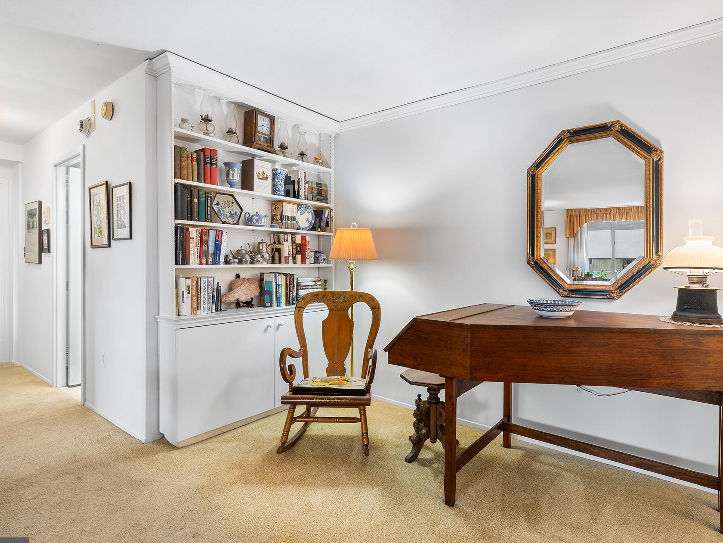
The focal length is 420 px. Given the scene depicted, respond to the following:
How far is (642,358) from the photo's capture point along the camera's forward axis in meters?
1.81

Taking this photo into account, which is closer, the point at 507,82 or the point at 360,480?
the point at 360,480

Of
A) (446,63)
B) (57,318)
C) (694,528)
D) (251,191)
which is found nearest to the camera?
(694,528)

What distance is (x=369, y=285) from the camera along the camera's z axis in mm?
3747

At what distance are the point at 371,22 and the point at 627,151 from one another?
1.66m

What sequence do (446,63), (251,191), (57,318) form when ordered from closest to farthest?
(446,63) → (251,191) → (57,318)

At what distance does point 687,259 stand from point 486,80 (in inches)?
68.4

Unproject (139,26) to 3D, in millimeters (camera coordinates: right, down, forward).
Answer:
(-1228, -1356, 2372)

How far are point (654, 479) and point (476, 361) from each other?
1.43 meters

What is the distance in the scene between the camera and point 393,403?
3.61 m

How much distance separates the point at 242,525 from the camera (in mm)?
1947

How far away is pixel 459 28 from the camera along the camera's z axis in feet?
7.55

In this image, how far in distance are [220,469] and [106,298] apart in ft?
5.40

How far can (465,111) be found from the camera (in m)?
3.13

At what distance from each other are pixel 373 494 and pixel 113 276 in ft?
7.84

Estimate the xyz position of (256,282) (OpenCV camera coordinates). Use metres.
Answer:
(-0.84, 0.09, 3.40)

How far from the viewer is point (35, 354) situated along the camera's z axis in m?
4.50

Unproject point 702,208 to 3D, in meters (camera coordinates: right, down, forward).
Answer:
(1.88, -0.35, 2.24)

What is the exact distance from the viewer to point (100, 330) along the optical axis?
3300 millimetres

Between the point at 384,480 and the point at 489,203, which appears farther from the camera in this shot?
the point at 489,203

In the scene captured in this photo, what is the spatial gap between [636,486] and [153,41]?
3787 mm

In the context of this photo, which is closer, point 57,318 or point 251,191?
point 251,191

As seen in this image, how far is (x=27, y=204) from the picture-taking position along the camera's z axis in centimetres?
460
